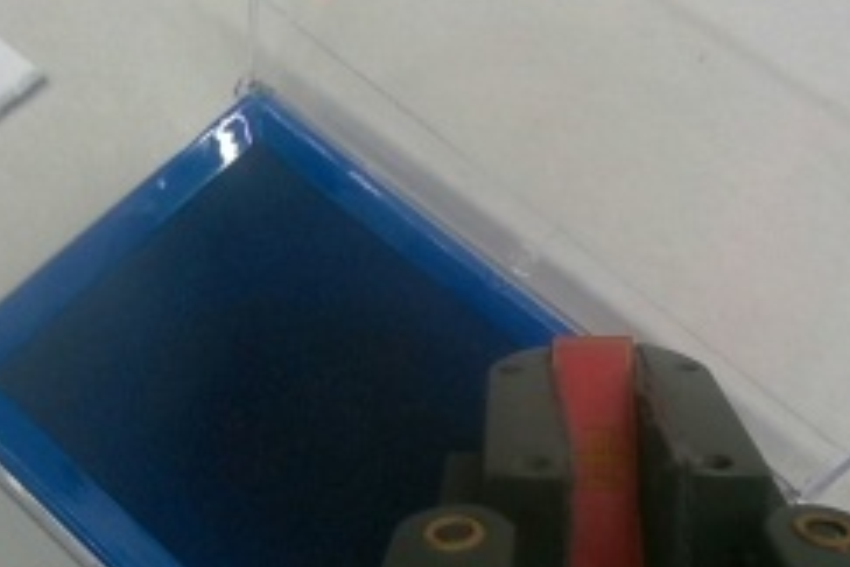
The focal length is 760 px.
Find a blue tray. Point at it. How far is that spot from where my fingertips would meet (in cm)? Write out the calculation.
Where the fingertips would meet: at (582, 428), depth ~ 11.2 cm
Blue tray: at (211, 390), depth ~ 13.3 cm
Ahead = object depth - fingertip depth = 13.3 - 11.2 = 2.1 cm
Right of the fingertips ~ -6.3 cm
Down from the fingertips ~ -0.5 cm
Total distance = sqrt(ahead**2 + right**2 + down**2) = sqrt(2.1**2 + (-6.3)**2 + (-0.5)**2) = 6.7 cm
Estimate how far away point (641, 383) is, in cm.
9.9
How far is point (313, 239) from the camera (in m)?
0.144
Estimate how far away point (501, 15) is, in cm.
18.5
